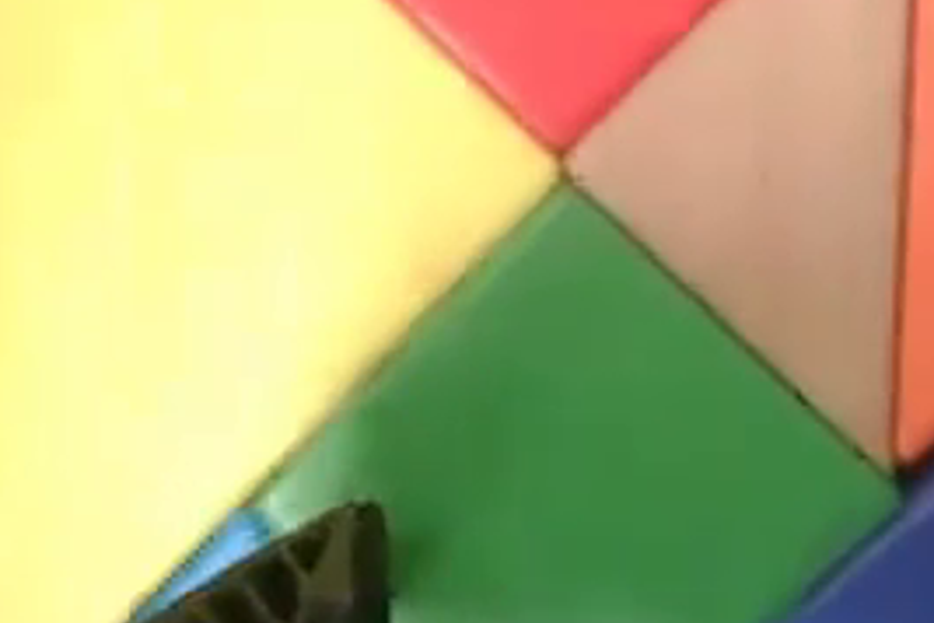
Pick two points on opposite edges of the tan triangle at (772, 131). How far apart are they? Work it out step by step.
Real size ≈ 2.3 cm
Opposite edges: (601, 124), (905, 138)
Size in pixels = √((905 − 601)² + (138 − 124)²) = 304 px
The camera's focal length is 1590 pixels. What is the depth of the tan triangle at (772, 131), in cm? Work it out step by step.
Depth = focal length × real size ÷ size in pixels = 1590 × 2.3 ÷ 304 = 12.0 cm
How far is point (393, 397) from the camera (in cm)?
13.2
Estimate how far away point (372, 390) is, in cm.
13.2
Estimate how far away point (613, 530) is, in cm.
13.2
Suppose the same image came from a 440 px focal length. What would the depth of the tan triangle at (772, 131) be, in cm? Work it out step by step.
Depth = focal length × real size ÷ size in pixels = 440 × 2.3 ÷ 304 = 3.3 cm
